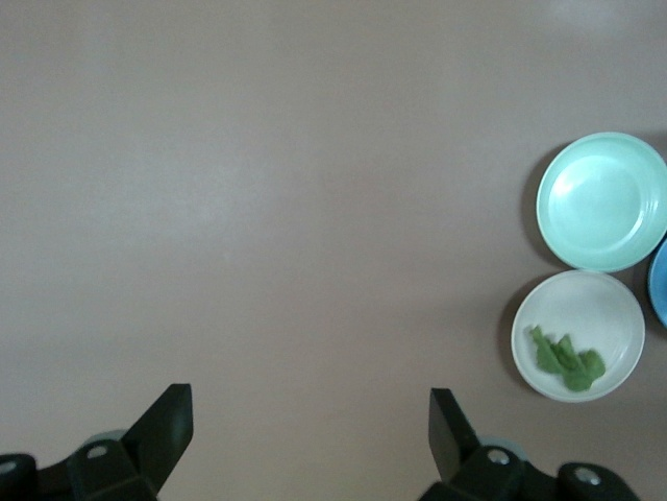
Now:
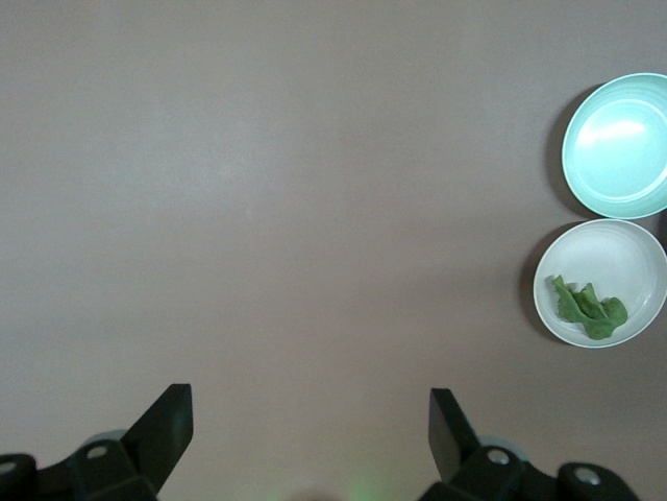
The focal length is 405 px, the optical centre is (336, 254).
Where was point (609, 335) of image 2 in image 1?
[587, 388]
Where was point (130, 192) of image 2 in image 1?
[107, 231]
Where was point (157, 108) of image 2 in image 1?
[140, 149]
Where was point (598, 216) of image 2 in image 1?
[572, 267]
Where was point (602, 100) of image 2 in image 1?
[574, 156]
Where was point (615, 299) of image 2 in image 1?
[592, 350]
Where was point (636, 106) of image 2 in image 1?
[605, 163]
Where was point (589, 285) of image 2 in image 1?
[566, 336]
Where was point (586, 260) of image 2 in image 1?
[563, 311]
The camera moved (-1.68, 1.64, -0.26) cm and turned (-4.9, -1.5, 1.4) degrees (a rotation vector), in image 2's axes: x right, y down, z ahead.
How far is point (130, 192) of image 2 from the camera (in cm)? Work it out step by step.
In image 1: (107, 231)
Lens distortion: small
Corrected for the turn = (107, 231) rotated by (4.9, 1.5, -1.4) degrees = (118, 202)
Disparity in x = 118 − 130 = -12 px
Pixels from centre = 118 − 336 = -218 px
Depth = (focal length × move right − pixels from centre × move ahead) ÷ disparity = (405 × (-1.68) − (-218) × (-0.26)) ÷ (-12) = (-680.4 − 56.68) ÷ (-12) = -737.08 ÷ (-12) = 61.4 cm
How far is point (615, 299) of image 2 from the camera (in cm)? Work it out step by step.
In image 1: (592, 350)
Lens distortion: small
Corrected for the turn = (592, 350) rotated by (4.9, 1.5, -1.4) degrees = (605, 309)
Disparity in x = 605 − 615 = -10 px
Pixels from centre = 605 − 336 = 269 px
Depth = (focal length × move right − pixels from centre × move ahead) ÷ disparity = (405 × (-1.68) − 269 × (-0.26)) ÷ (-10) = (-680.4 − (-69.94)) ÷ (-10) = -610.46 ÷ (-10) = 61.0 cm
